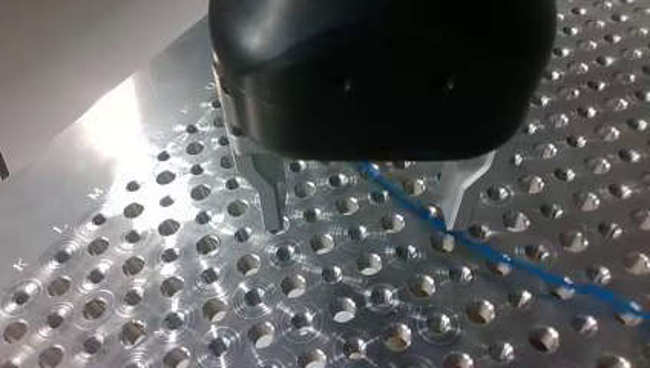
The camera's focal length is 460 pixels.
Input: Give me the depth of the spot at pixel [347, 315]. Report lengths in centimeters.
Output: 15.7cm
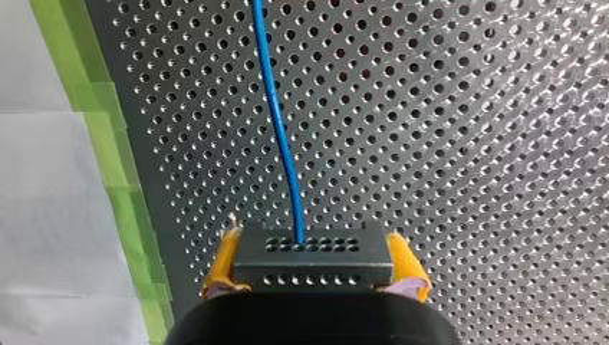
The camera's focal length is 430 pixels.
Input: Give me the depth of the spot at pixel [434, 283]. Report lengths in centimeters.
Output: 46.8cm
